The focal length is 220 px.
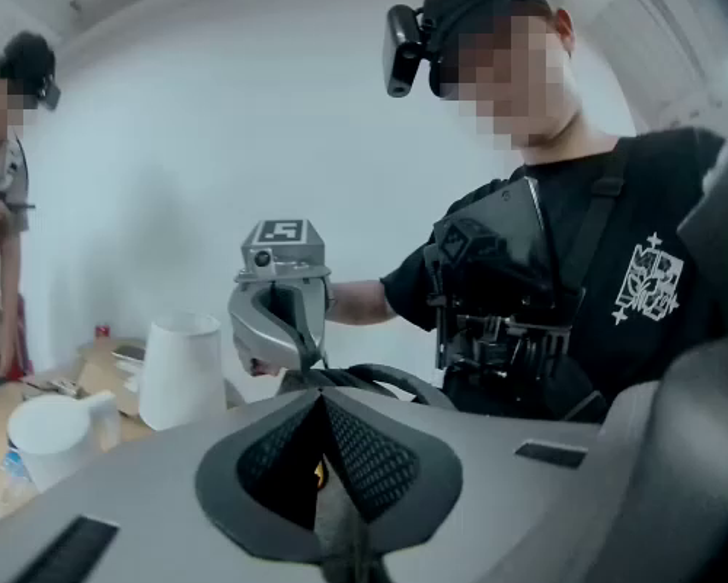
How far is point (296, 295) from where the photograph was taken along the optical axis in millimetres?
188

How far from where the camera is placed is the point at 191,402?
267 millimetres

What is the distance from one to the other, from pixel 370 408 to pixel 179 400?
358 mm

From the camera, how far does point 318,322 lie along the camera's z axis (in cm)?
16.1

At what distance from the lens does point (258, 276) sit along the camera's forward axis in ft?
0.65

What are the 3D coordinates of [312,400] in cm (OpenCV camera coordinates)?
(-2.3, 5.1, 9.6)

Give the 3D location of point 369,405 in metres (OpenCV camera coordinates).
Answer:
(0.003, 0.048, 0.088)

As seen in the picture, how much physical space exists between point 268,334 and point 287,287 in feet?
0.21

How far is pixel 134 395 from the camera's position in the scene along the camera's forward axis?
0.34 metres

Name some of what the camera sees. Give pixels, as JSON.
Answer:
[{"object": "bag", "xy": [348, 547]}]

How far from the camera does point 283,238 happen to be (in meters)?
0.21

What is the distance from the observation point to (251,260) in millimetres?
197

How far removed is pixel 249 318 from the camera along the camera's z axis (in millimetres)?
152
